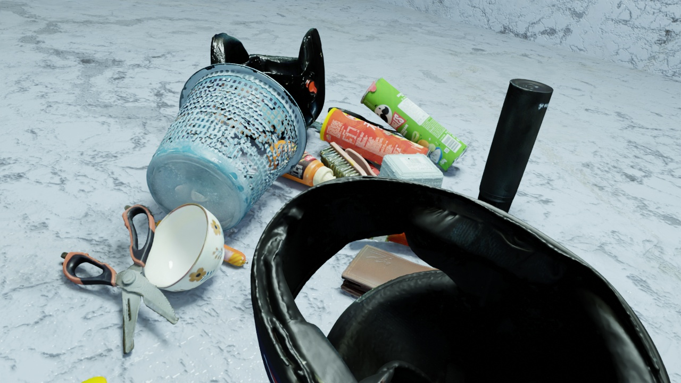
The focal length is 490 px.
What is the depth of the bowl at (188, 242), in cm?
62.8
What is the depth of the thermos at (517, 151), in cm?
84.1
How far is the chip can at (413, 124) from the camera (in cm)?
101.6
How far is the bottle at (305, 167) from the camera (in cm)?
88.8
